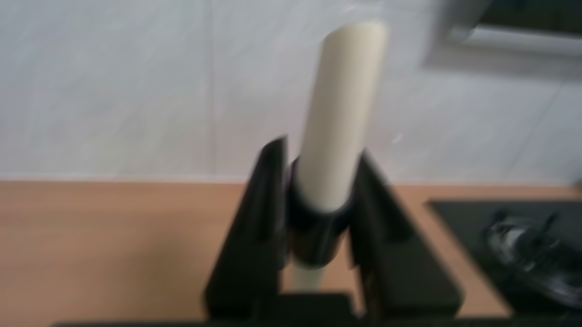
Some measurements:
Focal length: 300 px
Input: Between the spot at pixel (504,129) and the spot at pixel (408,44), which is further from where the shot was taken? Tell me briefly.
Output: Looks like the spot at pixel (504,129).
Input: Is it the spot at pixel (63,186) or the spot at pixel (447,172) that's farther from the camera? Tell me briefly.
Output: It's the spot at pixel (447,172).
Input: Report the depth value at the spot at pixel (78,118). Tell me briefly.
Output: The camera is 0.576 m from the spot at pixel (78,118).
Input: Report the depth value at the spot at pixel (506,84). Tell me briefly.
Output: Depth: 0.657 m.
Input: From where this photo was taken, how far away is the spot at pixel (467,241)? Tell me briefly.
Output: Looks like 0.609 m.
